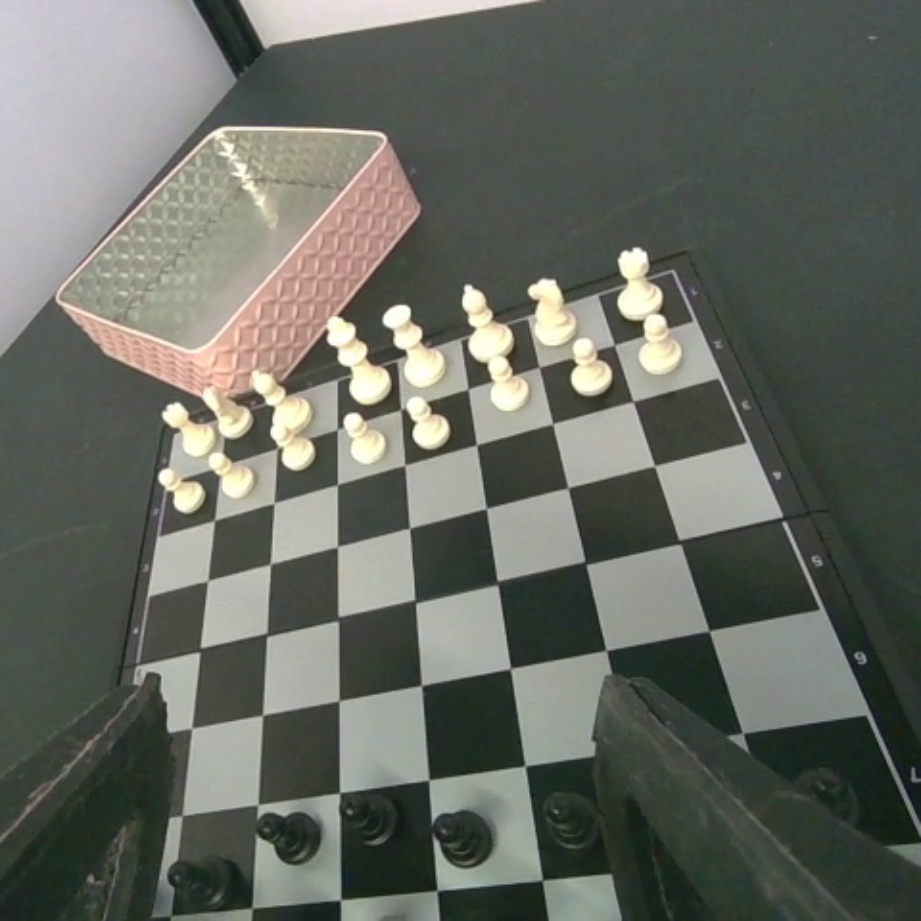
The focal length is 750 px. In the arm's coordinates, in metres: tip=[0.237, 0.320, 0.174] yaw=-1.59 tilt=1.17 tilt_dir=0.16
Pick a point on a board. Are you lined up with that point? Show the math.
Board: at (400, 628)
Where the gripper would land if lowered vertically: (594, 903)
Offset right in the image ~ -0.054 m
Offset up in the image ~ 0.091 m
Image right, in the arm's axes = (cos(yaw), sin(yaw)) = (cos(-1.59), sin(-1.59)) = (-0.019, -1.000)
Image up, in the arm's axes = (-sin(yaw), cos(yaw)) = (1.000, -0.019)
Move = offset right * image right + offset up * image up = -0.054 * (-0.019, -1.000) + 0.091 * (1.000, -0.019) = (0.092, 0.052) m
New position = tip + move = (0.237, 0.320) + (0.092, 0.052) = (0.329, 0.372) m
Length of the move = sqrt(0.092**2 + 0.052**2) = 0.106 m
Lined up (within 0.02 m)? 0.106 >= 0.02, so no
